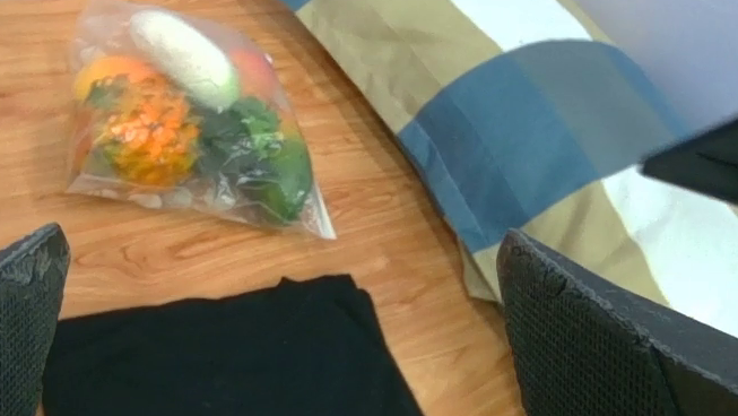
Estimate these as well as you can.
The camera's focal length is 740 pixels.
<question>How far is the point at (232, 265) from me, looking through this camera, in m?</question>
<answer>Somewhere near 0.648m.</answer>
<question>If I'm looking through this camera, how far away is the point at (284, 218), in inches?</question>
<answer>It's about 26.2in away.</answer>
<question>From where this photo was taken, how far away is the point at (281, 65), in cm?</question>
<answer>The camera is 83.7cm from the point at (281, 65).</answer>
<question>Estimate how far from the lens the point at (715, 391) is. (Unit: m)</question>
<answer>The depth is 0.082m.</answer>
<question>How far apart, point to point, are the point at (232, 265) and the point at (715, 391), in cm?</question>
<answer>About 58.9cm.</answer>
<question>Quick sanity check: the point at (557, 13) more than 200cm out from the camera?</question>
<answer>No.</answer>
